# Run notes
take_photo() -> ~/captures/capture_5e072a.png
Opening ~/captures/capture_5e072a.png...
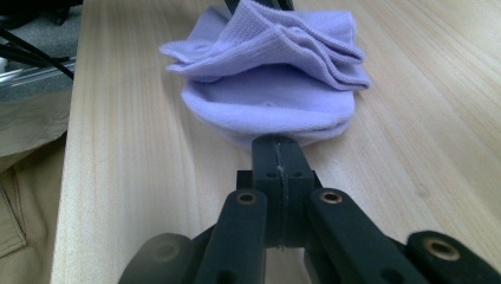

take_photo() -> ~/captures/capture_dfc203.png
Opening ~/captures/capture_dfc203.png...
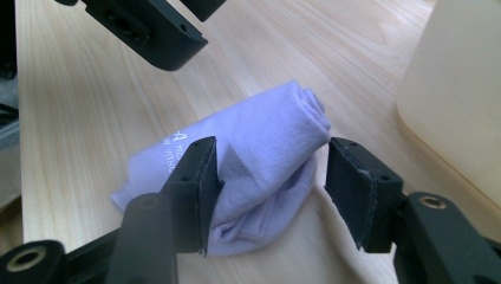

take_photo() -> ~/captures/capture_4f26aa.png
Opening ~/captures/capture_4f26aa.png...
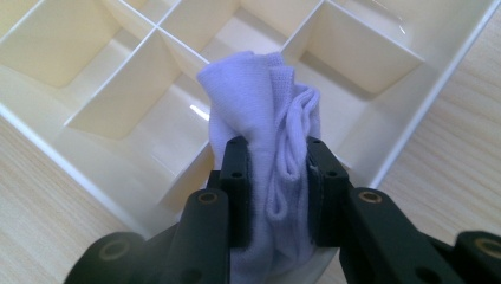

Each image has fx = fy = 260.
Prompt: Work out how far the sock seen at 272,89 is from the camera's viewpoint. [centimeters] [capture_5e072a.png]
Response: 11.0 cm.

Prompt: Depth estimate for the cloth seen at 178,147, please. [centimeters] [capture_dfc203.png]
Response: It's about 9.8 cm away.

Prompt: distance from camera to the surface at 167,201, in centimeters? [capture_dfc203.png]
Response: Approximately 6.3 cm.

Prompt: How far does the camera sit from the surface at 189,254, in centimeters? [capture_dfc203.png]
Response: It's about 11.7 cm away.

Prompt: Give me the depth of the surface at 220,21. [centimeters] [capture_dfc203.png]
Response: Maybe 20.2 cm.

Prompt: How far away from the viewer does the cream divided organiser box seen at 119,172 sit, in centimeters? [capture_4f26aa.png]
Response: It's roughly 11.2 cm from the lens.

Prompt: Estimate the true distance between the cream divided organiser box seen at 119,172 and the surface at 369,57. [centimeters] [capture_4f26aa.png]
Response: Best guess: 14.0 cm.

